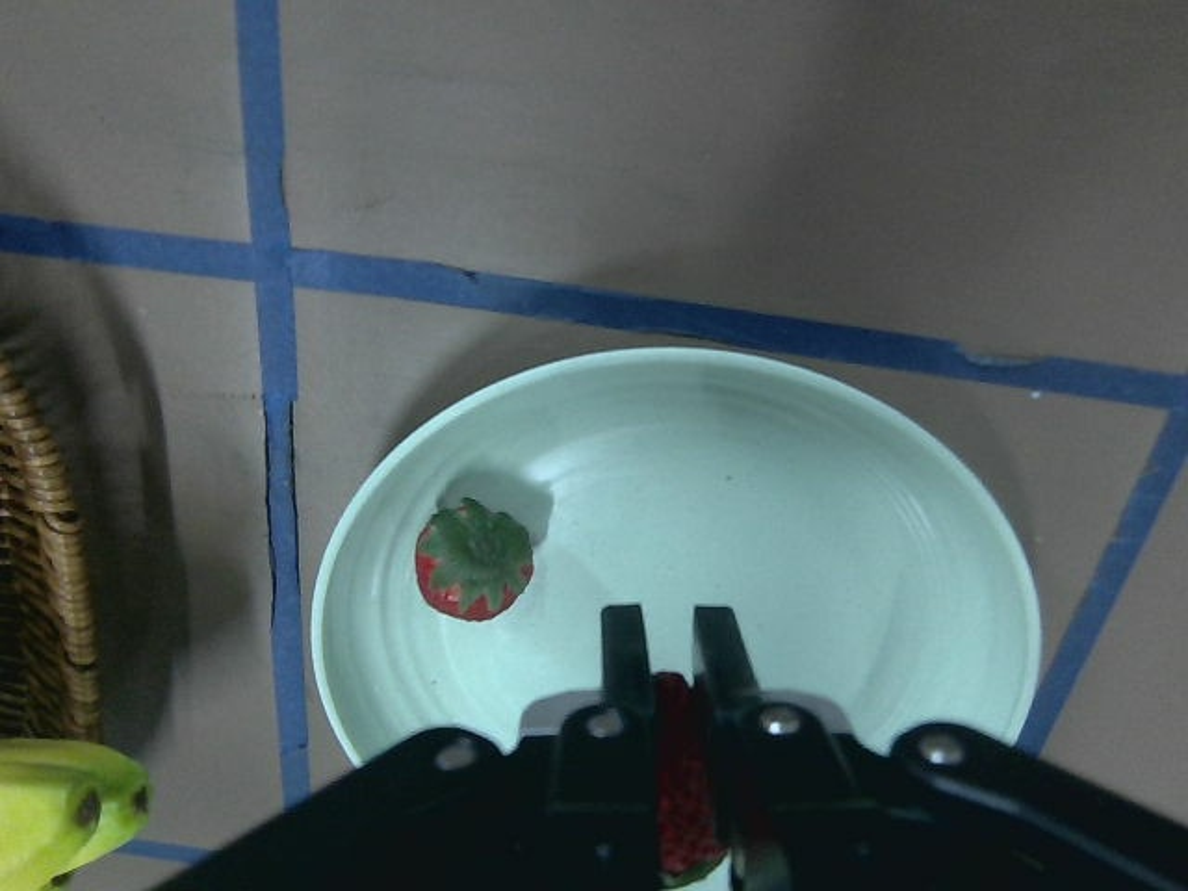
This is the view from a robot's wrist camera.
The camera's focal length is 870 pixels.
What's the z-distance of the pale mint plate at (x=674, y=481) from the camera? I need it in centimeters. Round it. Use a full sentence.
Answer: Looking through the camera, the pale mint plate at (x=674, y=481) is about 23 centimeters away.
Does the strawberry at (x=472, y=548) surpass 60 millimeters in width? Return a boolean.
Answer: False
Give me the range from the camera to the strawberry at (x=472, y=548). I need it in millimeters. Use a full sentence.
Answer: The depth of the strawberry at (x=472, y=548) is 221 millimeters.
